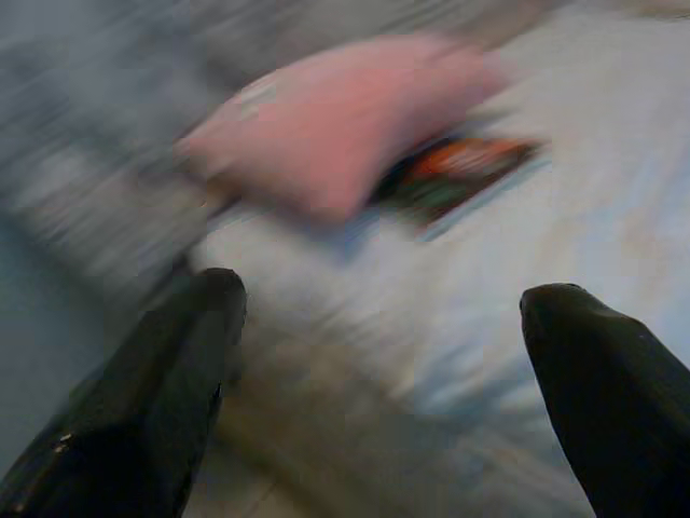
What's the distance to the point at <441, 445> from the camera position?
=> About 0.38 meters.
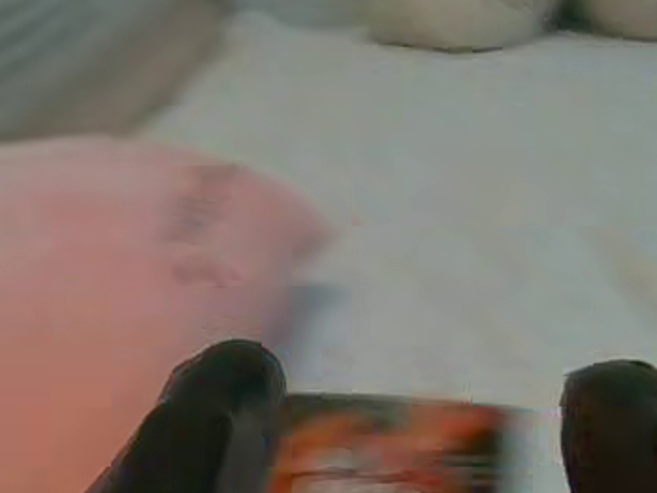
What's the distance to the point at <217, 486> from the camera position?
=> About 0.07 meters.
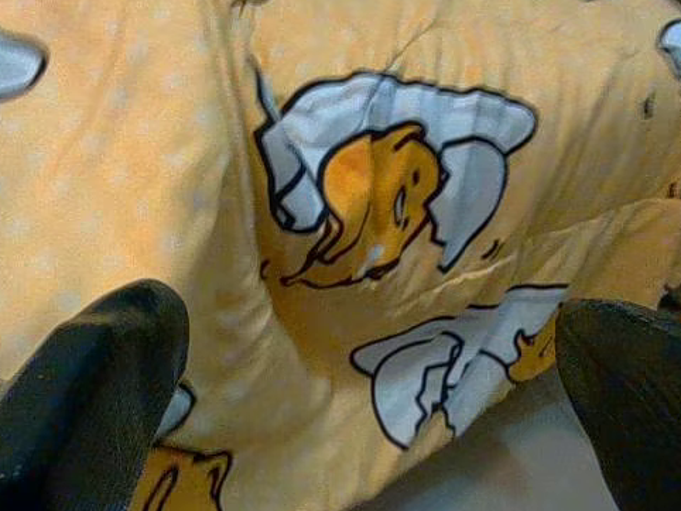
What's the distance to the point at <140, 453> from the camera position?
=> About 0.09 meters.
